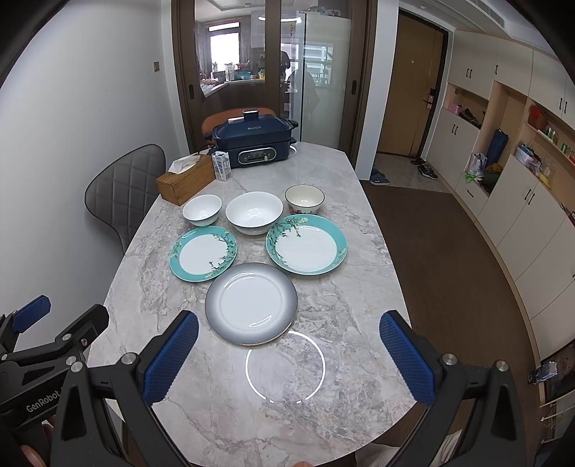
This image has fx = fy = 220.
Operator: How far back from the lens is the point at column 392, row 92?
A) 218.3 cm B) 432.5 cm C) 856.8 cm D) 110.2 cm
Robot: A
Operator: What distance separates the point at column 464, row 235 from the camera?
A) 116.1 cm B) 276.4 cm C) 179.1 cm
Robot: C
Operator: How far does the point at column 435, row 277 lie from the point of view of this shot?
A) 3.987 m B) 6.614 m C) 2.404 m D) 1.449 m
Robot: D
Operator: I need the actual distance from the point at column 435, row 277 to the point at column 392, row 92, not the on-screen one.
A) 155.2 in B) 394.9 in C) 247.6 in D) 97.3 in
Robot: D
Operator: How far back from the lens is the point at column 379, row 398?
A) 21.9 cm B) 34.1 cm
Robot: B
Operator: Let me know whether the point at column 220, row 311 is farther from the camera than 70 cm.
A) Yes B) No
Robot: B
